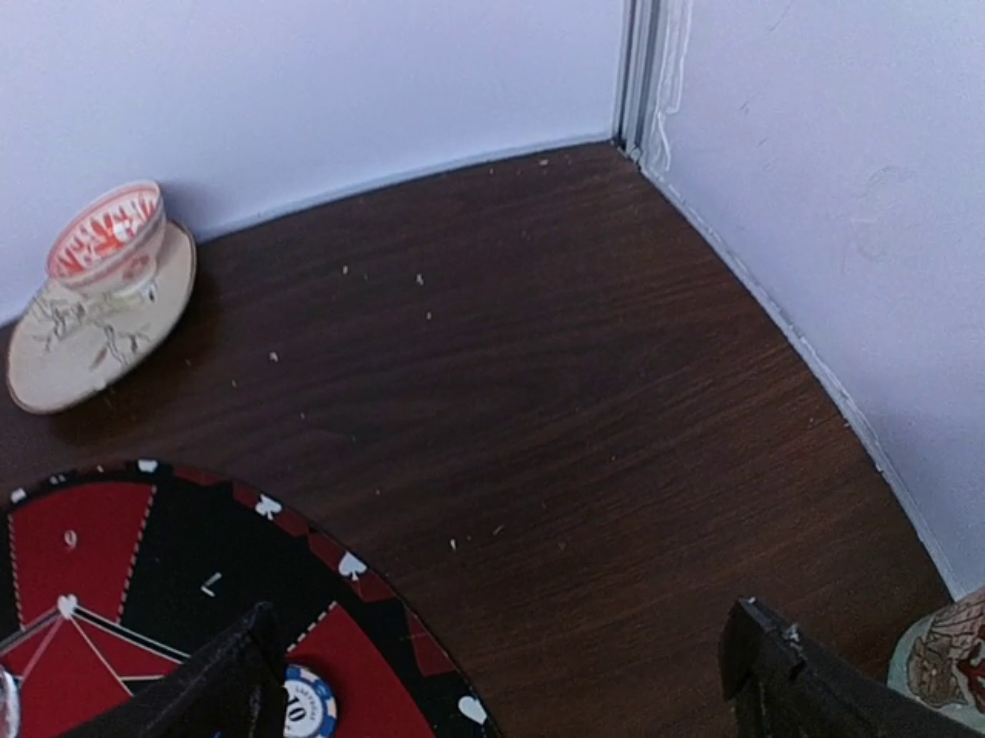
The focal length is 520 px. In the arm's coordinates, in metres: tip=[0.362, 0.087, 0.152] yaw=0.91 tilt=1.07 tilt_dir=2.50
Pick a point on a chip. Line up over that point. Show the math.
Chip: at (313, 714)
Going straight down, the gripper lands at: (521, 680)
Offset right in the image ≈ -0.092 m
Offset up in the image ≈ -0.021 m
Image right, in the arm's axes = (cos(yaw), sin(yaw)) = (cos(0.91), sin(0.91)) = (0.614, 0.790)
Image up, in the arm's axes = (-sin(yaw), cos(yaw)) = (-0.790, 0.614)
Move = offset right × image right + offset up × image up = -0.092 × (0.614, 0.790) + (-0.021) × (-0.790, 0.614) = (-0.040, -0.086) m
Goal = tip + move = (0.362, 0.087) + (-0.040, -0.086) = (0.322, 0.001) m
Distance to move = √((-0.040)² + (-0.086)²) = 0.095 m
Lined up already (within 0.02 m)? 0.095 ≥ 0.02, so no
